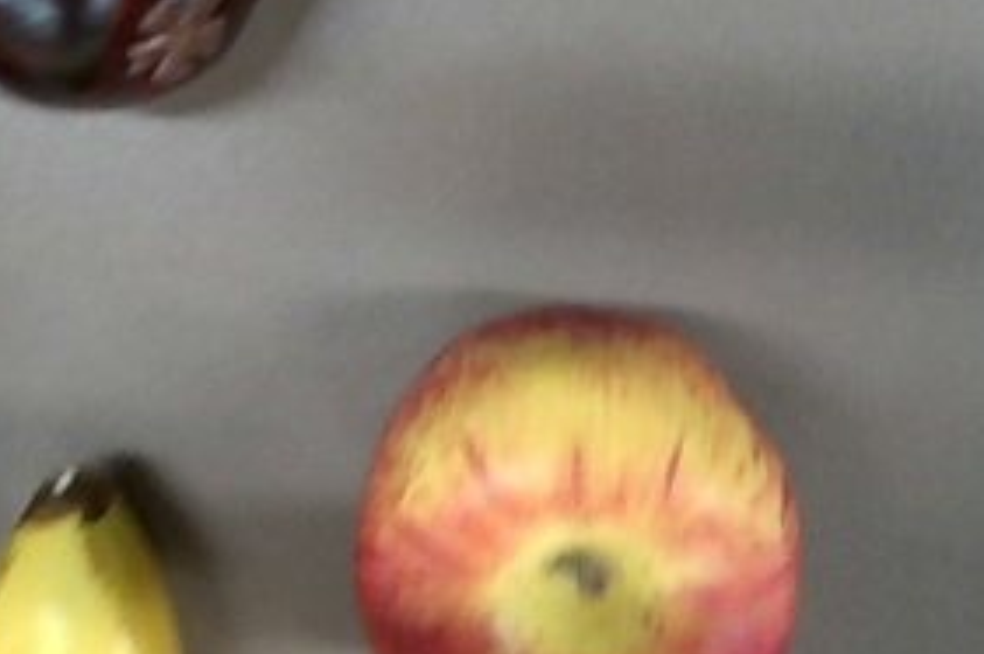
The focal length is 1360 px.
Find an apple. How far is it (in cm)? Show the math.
Position in the image: (579, 529)
Endpoints: (358, 549), (800, 549)
Size in the image = 800 - 358 = 442 px
Actual size ~ 6.6 cm
Depth = focal length * actual size / size in the image = 1360 * 6.6 / 442 = 20.3 cm
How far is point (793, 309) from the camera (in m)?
0.255
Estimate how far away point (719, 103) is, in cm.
24.9
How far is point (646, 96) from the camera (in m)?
0.249
